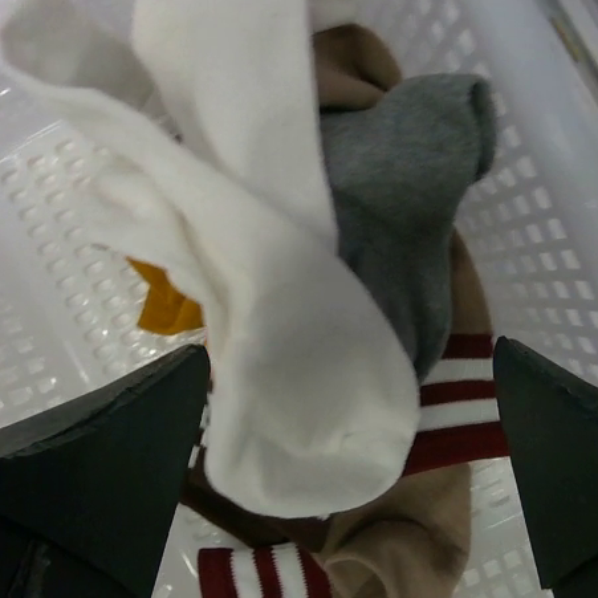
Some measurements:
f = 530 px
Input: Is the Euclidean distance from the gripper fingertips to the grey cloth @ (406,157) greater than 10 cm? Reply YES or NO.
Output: NO
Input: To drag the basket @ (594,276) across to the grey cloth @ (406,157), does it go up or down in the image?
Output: up
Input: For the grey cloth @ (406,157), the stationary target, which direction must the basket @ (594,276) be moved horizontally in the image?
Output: left
